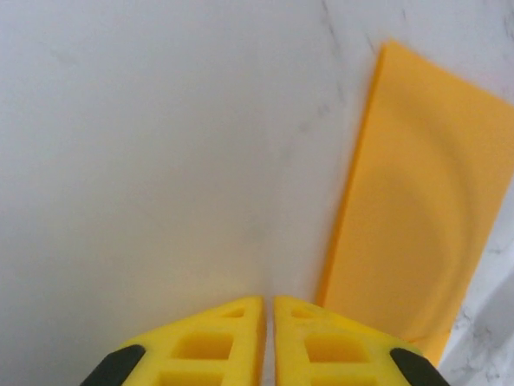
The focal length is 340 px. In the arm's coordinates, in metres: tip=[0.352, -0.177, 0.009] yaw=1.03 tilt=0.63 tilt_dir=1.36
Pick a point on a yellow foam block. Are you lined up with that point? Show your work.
Yellow foam block: pixel (441, 142)
Where the gripper would land if it went straight down: (267, 312)
Offset right in the picture ≈ 0.070 m
Offset up in the picture ≈ 0.043 m
Picture right, in the arm's axes = (cos(yaw), sin(yaw)) = (cos(1.03), sin(1.03)) = (0.515, 0.857)
Picture up, in the arm's axes = (-sin(yaw), cos(yaw)) = (-0.857, 0.515)
Move = offset right × picture right + offset up × picture up = 0.070 × (0.515, 0.857) + 0.043 × (-0.857, 0.515) = (-0.001, 0.082) m
Target = tip + move = (0.352, -0.177) + (-0.001, 0.082) = (0.351, -0.095) m
Length of the move = √((-0.001)² + 0.082²) = 0.082 m
Lined up (within 0.02 m)? 0.082 ≥ 0.02, so no
